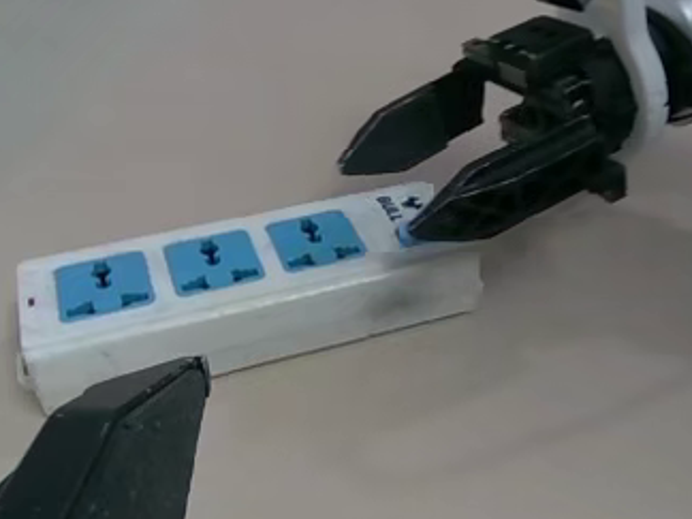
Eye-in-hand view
<question>how far behind the spot at (419,511), depth-wise, is the spot at (607,22)? Answer in metres. Reply in plain English.</question>
<answer>0.048 m.</answer>
<question>Need depth of the strip at (240,289) from the camera. Answer in metres. Reply in plain English.</question>
<answer>It's 0.317 m away.</answer>
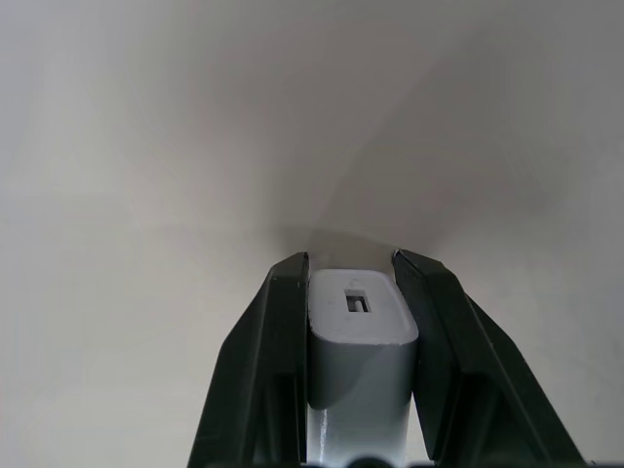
<question>how far behind the spot at (463,307), depth-wise, is the spot at (540,283)? Answer in metres. Reply in plain English.</question>
<answer>0.033 m.</answer>
<question>Need depth of the white charger at (362,331) from the camera. Answer in metres. Reply in plain English.</question>
<answer>It's 0.073 m away.</answer>
